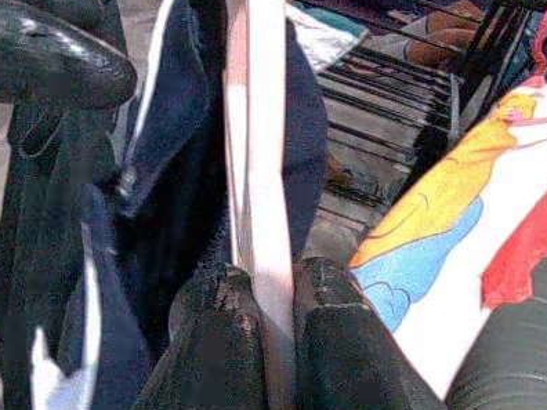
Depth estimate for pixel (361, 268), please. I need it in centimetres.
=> Approximately 39.4 cm.
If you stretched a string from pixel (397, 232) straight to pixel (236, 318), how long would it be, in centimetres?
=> It comes to 34.2 cm.
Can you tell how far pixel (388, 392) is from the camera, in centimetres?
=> It's roughly 6.2 cm from the lens.
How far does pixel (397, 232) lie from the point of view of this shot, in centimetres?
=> Somewhere near 40.2 cm.
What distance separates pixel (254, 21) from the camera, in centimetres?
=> Looks like 9.6 cm.
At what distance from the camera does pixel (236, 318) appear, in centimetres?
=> It's roughly 7.3 cm from the lens.
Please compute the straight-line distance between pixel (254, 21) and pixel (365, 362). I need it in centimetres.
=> My estimate is 6.0 cm.
